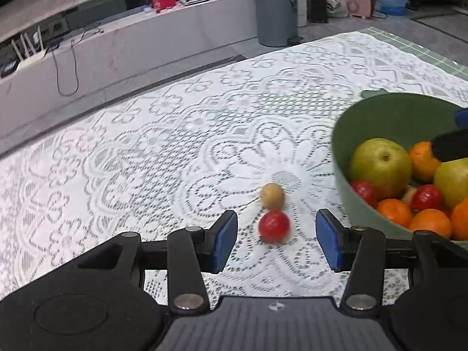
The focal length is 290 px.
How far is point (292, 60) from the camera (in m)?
0.570
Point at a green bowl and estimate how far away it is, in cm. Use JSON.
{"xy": [385, 116], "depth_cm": 31.5}
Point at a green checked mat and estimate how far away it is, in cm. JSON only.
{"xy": [463, 71], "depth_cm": 53.4}
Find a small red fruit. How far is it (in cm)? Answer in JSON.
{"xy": [273, 226], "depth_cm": 25.8}
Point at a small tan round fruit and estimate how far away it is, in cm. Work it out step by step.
Location: (273, 195)
Edge pixels: (259, 197), (285, 197)
Apparent size = 285 - 259 = 26 px
True size ≈ 2.6 cm
Depth = focal length * true size / apparent size = 290 * 2.6 / 26 = 29.0 cm
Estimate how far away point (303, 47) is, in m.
0.624
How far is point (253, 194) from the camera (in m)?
0.316
